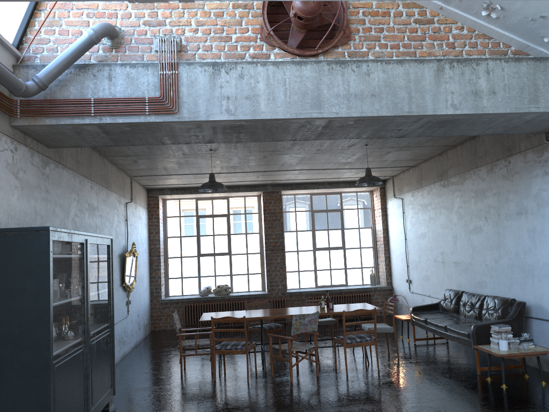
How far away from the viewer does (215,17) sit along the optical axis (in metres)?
5.46

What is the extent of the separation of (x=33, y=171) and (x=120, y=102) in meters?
1.45

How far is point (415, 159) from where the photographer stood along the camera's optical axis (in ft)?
35.6

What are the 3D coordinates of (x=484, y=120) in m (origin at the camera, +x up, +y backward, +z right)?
(1.05, -5.84, 2.59)

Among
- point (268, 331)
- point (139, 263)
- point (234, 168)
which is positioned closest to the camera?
point (268, 331)

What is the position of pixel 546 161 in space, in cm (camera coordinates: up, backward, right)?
(64, -680, 389)

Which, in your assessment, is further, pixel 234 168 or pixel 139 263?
pixel 139 263

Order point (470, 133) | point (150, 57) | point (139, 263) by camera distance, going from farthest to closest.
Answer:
point (139, 263), point (470, 133), point (150, 57)

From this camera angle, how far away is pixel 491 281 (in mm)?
8393

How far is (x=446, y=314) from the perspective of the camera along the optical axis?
365 inches

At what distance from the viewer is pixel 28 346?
4.32 m

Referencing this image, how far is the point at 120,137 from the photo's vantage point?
18.9 feet

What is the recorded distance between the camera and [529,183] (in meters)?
7.21

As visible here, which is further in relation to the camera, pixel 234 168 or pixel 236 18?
pixel 234 168

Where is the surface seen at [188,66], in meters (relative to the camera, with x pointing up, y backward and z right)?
(1.55, -5.27, -0.95)

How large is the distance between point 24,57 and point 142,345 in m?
7.38

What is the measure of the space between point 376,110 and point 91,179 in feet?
16.3

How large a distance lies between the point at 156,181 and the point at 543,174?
861cm

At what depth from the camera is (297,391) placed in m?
6.62

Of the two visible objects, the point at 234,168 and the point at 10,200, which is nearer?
the point at 10,200

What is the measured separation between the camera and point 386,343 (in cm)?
883

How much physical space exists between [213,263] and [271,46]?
9.46 m

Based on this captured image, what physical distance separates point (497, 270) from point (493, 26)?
4.32 metres
